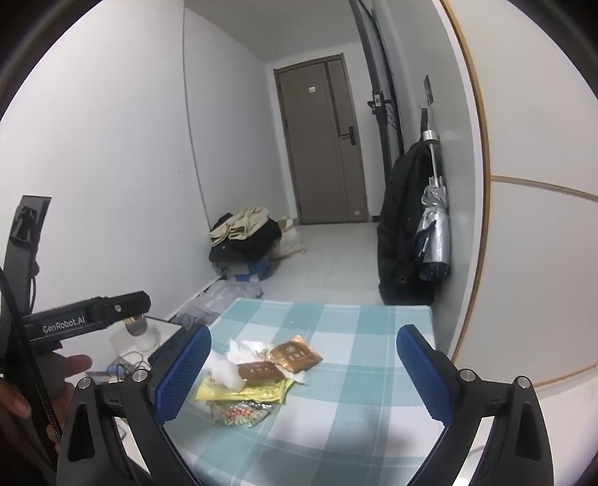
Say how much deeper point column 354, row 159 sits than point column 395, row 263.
The distance from the camera to point column 354, row 159 exceeds that to point column 395, row 263 by 1.77 m.
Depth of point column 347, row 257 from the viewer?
The distance from the camera to point column 347, row 257 comes out to 1.74 m.
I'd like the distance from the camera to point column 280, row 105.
From the lens, point column 280, row 105 is about 2.27 m away.
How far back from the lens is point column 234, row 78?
The camera is separated from point column 234, row 78 by 1.56 m.
